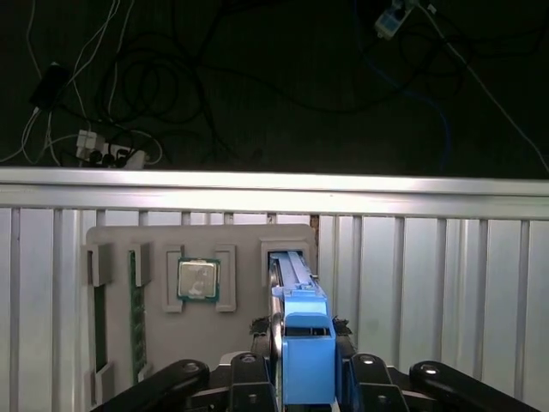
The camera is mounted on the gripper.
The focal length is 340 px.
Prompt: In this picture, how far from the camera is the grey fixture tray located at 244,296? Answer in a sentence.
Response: I'd estimate 308 millimeters.

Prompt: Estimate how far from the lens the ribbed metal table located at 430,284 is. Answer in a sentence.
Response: I'd estimate 318 millimeters.

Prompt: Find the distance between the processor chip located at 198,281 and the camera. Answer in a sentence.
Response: I'd say 295 millimeters.

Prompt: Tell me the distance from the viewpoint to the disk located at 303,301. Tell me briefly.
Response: Close to 145 millimeters.

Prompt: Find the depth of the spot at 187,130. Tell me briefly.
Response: About 1129 millimeters from the camera.

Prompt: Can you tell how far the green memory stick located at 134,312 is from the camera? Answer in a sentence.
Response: I'd estimate 285 millimeters.

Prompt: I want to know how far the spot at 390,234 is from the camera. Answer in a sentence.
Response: Its depth is about 317 millimeters.

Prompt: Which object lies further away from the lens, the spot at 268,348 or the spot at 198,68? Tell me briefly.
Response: Probably the spot at 198,68.

